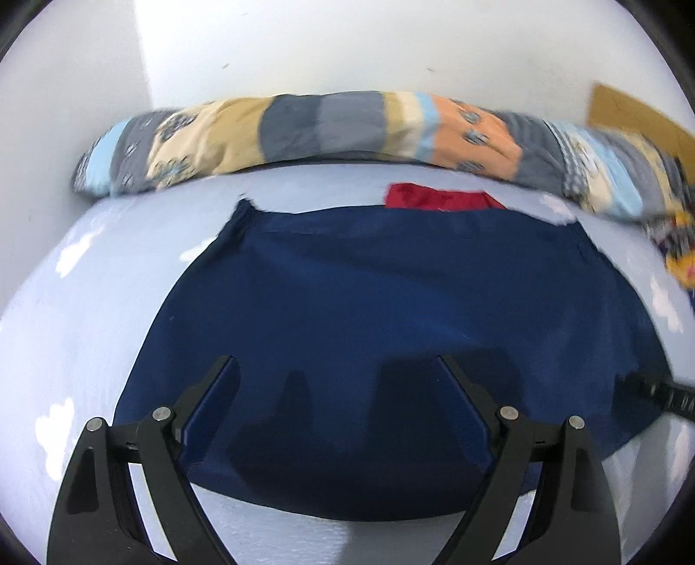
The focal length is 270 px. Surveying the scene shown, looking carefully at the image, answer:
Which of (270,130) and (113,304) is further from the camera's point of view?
(270,130)

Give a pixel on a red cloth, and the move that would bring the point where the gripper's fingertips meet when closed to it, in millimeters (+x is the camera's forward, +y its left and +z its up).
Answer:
(435, 198), offset (199, -133, 152)

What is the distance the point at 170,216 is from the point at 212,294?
27.0 centimetres

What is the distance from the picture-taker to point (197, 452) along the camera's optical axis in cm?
6.4

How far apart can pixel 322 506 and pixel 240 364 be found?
0.107 metres

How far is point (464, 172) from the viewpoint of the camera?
0.427 meters

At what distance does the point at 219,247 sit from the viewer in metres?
0.264

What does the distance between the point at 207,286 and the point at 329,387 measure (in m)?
0.142

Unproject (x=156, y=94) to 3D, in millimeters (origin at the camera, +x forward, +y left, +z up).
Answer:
(681, 713, 759)

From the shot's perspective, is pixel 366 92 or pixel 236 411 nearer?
pixel 236 411

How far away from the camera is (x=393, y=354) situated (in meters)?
0.174

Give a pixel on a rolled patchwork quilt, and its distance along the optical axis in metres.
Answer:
(304, 126), 0.394 metres

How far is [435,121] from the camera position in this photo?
0.373m

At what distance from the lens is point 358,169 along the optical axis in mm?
432

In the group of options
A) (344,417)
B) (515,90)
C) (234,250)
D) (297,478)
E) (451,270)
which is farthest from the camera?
(515,90)

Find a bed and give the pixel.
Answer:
[87, 283]

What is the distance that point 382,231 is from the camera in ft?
0.931

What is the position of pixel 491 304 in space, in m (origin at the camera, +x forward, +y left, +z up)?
(0.192, -0.126, -0.015)

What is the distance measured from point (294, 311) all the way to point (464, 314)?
0.435 ft

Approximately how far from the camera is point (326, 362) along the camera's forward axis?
0.174 metres
